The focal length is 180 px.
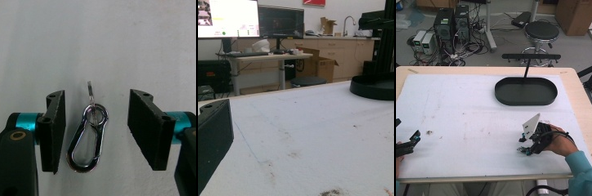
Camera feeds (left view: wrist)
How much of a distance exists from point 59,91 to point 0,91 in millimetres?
62

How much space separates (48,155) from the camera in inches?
2.88

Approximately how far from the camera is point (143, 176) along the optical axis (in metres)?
0.130

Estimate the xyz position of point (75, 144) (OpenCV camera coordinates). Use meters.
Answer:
(-0.016, 0.033, 0.127)

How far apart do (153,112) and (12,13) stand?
138mm

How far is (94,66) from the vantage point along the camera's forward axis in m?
0.142

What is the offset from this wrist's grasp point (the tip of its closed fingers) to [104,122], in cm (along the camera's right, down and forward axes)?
(0.8, 1.2, 1.9)

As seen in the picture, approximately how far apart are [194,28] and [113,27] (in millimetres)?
67

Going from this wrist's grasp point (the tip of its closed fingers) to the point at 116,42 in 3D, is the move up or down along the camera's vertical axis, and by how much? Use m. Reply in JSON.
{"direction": "up", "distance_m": 0.052}

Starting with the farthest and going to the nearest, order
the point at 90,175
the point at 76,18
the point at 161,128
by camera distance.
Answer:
the point at 76,18 → the point at 90,175 → the point at 161,128

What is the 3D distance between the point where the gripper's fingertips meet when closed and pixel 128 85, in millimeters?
43

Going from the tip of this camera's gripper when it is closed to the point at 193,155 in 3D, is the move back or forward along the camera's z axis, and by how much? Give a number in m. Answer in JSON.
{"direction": "back", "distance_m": 0.048}

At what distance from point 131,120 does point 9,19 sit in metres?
0.127

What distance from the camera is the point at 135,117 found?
9.7 centimetres

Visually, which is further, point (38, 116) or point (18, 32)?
point (18, 32)

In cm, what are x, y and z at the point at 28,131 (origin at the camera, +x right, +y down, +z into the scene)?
(-2.8, 1.4, 6.9)

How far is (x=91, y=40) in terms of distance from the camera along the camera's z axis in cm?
14.5

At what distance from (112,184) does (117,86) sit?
72mm

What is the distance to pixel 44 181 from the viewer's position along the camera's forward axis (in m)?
0.123

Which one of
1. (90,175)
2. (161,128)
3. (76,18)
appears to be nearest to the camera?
(161,128)

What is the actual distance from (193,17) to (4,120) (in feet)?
0.574

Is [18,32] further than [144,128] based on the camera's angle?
Yes

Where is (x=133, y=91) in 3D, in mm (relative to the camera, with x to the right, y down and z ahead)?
(19, -4, 100)

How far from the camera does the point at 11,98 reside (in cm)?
13.1

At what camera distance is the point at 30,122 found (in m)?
0.076

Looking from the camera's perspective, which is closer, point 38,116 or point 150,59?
point 38,116

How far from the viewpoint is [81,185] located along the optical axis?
0.410 feet
